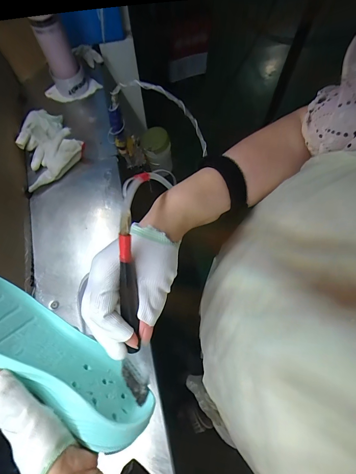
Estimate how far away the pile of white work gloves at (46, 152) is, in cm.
69.9
